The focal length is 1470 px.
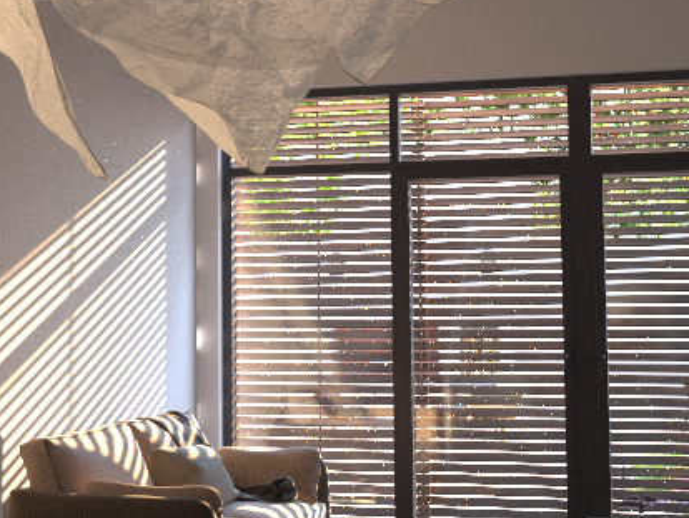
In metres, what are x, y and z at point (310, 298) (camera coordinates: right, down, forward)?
(-0.22, 0.26, 9.50)

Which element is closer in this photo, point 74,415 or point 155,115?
point 74,415

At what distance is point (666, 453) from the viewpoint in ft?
29.7

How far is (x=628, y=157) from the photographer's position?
909cm

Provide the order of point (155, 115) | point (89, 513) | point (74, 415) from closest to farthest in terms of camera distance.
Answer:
point (89, 513)
point (74, 415)
point (155, 115)

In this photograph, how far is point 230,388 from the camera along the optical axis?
9.50m

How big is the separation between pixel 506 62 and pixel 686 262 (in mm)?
1614

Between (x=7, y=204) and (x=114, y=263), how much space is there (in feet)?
4.69

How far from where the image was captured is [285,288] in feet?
31.3

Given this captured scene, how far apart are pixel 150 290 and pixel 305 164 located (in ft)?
5.07

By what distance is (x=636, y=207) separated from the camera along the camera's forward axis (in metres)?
9.14

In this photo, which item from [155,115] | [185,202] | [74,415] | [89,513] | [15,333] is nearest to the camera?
[89,513]

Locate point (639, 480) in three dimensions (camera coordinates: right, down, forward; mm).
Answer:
(1752, 1318, 9067)

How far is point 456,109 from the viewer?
30.8 feet

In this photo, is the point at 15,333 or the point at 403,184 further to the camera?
the point at 403,184

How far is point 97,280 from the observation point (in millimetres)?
7699

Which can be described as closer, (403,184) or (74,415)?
(74,415)

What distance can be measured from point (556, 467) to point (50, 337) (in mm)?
3531

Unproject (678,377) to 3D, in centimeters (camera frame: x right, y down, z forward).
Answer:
(198, 70, 905)

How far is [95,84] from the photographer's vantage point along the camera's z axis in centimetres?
772

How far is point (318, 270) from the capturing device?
31.2 feet

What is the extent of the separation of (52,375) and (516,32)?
377 cm

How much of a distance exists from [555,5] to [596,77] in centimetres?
51
